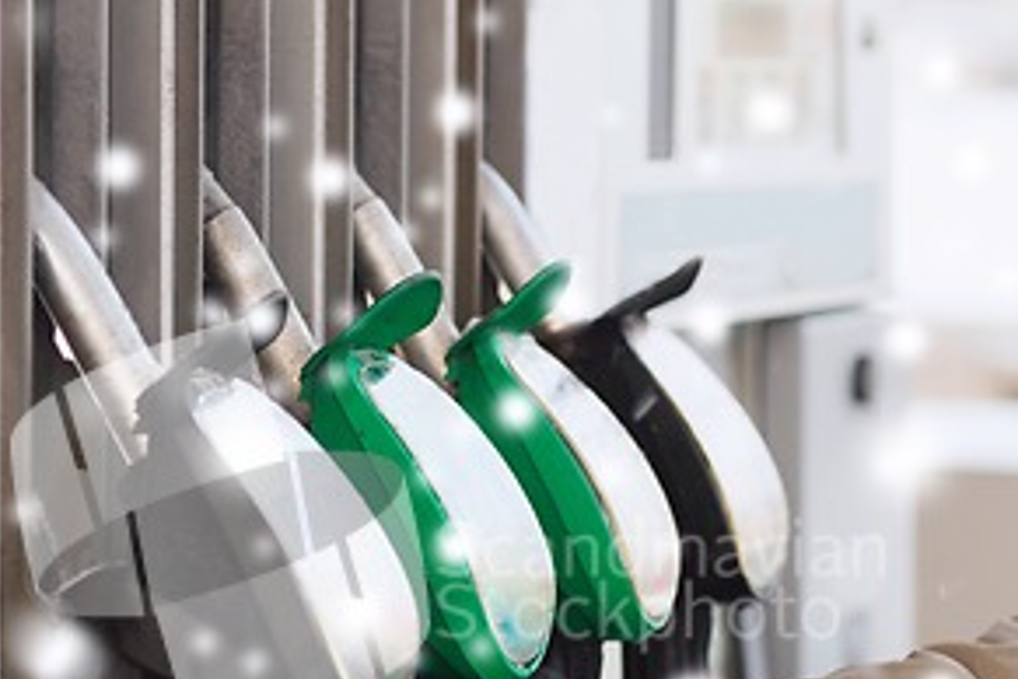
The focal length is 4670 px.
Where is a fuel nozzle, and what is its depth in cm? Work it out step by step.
Position in the image: (662, 411)
Edge pixels: (488, 166), (778, 575)
Size in the image = √((778 - 488)² + (575 - 166)²) = 501 px
Real size ≈ 26.3 cm
Distance from the camera = focal length · real size / size in the image = 4670 · 26.3 / 501 = 245.2 cm
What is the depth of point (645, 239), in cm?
307.1
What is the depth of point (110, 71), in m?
2.28
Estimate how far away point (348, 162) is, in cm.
245.5
